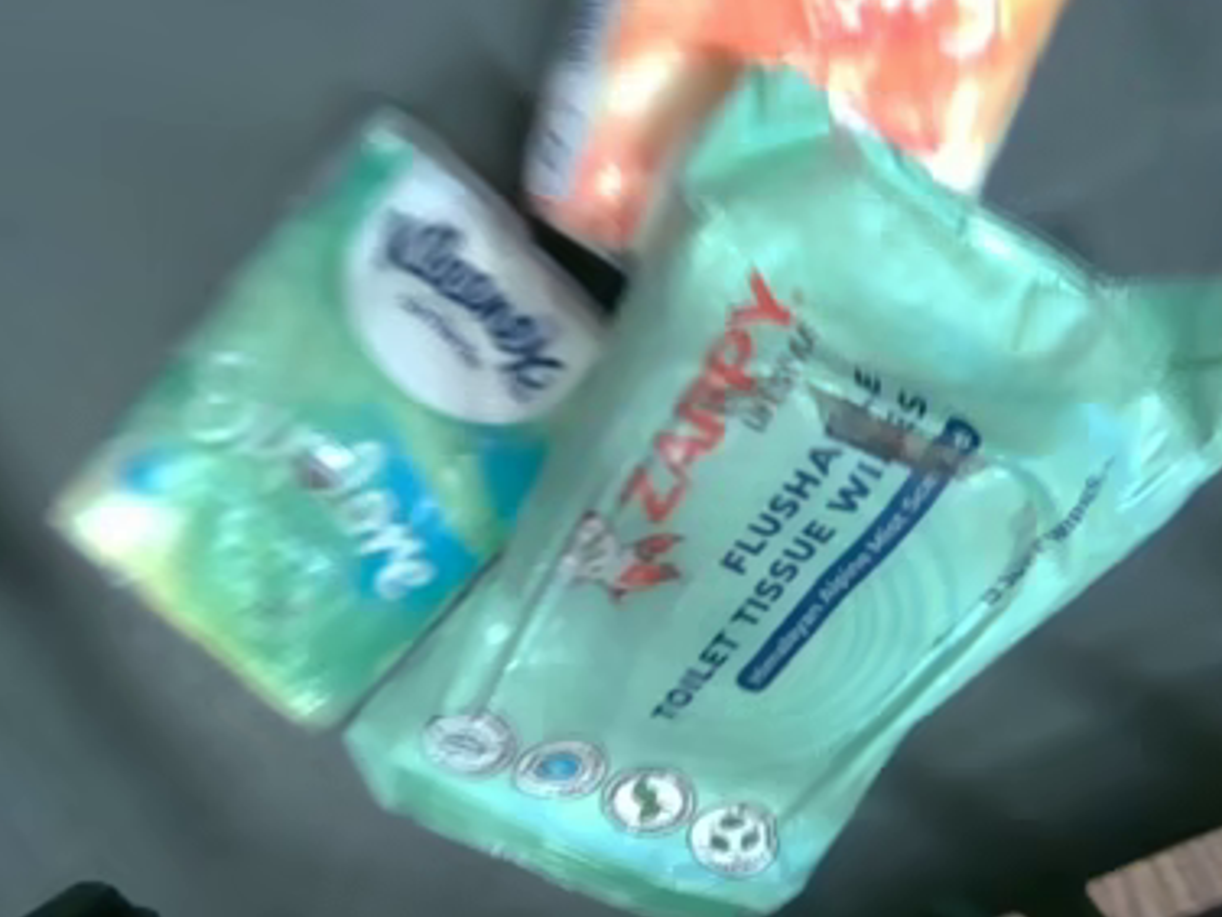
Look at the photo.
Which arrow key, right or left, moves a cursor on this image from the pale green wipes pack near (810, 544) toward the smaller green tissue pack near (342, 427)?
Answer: left
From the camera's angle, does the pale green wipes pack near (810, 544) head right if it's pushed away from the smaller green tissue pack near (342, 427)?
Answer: yes
